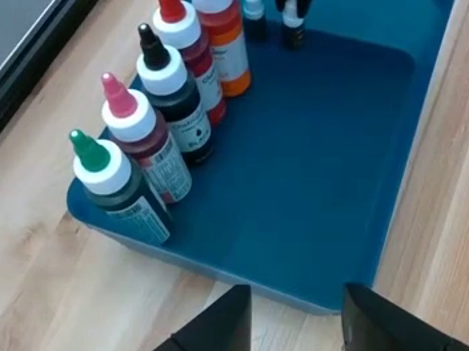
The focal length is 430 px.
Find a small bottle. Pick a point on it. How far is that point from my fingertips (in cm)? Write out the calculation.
Where the fingertips would meet: at (300, 305), depth: about 11.0 cm
Small bottle: at (119, 190), depth: about 23.8 cm
Forward = object depth - fingertip depth = 23.8 - 11.0 = 12.8 cm
Right of the fingertips: about -8.8 cm
Down from the fingertips: about -4.1 cm
Straight-line distance = sqrt(forward^2 + right^2 + down^2) = sqrt(12.8^2 + (-8.8)^2 + (-4.1)^2) = 16.1 cm
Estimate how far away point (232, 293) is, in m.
0.100
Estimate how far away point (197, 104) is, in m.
0.281
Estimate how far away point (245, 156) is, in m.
0.335
